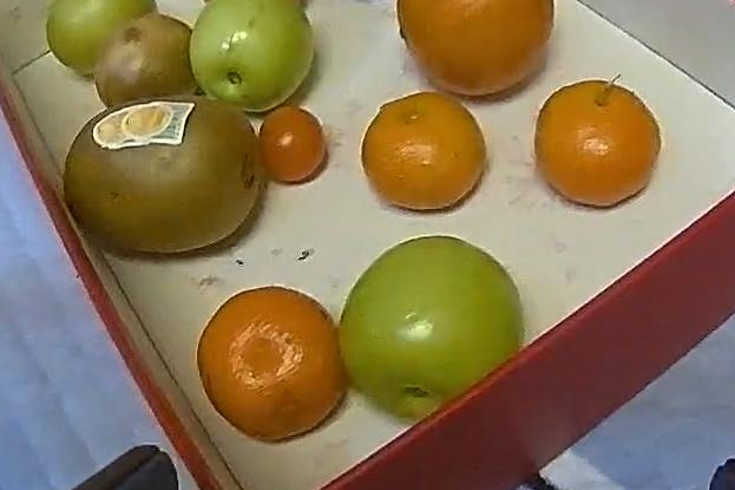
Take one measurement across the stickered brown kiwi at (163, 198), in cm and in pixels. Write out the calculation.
Physical span ≈ 5.2 cm
Opposite edges: (163, 102), (163, 256)
Apparent span = 256 - 102 = 154 px
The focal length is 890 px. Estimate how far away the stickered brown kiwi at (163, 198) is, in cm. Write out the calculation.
Depth = focal length * physical span / apparent span = 890 * 5.2 / 154 = 30.1 cm
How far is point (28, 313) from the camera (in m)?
0.30
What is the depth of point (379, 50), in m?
0.37
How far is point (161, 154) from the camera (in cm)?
27.5
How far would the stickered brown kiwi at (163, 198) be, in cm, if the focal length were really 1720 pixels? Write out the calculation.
Depth = focal length * physical span / apparent span = 1720 * 5.2 / 154 = 58.1 cm
